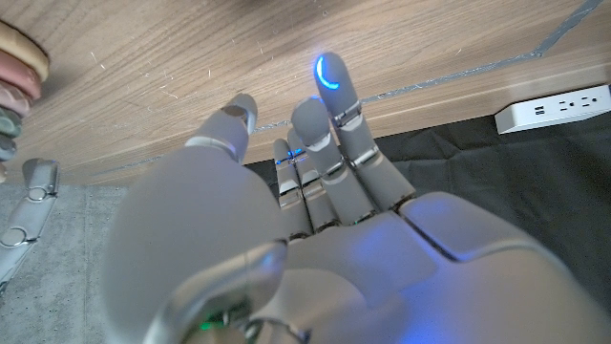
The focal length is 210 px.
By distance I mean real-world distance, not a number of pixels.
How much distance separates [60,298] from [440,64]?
1206 millimetres

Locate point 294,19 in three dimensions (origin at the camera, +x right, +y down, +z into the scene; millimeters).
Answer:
(-6, -121, 177)

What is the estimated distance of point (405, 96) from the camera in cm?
34.4

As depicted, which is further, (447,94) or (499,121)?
(499,121)

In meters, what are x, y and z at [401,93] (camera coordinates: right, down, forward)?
(0.156, -0.121, 0.332)

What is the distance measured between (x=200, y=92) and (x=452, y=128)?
55.3 cm

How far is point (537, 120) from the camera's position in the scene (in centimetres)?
41.2

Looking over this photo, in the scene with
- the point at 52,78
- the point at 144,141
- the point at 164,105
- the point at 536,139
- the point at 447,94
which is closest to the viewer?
the point at 52,78

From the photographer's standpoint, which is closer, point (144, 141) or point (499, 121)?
point (144, 141)

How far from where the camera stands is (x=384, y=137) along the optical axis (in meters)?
0.57

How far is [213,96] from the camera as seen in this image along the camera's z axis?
0.28 m

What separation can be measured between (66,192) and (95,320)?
0.45m

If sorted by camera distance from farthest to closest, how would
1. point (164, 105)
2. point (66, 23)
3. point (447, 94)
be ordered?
1. point (447, 94)
2. point (164, 105)
3. point (66, 23)

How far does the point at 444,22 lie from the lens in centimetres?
19.9

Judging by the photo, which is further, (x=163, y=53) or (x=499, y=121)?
(x=499, y=121)

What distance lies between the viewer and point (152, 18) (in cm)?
16.2

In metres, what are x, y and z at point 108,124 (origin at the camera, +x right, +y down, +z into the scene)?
(-0.298, -0.075, 0.328)

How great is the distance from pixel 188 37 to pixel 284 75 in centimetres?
10.3

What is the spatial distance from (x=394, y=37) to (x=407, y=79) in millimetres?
98

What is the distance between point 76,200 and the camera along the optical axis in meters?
0.78

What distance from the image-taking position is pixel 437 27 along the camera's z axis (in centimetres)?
20.4

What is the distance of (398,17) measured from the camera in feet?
0.61
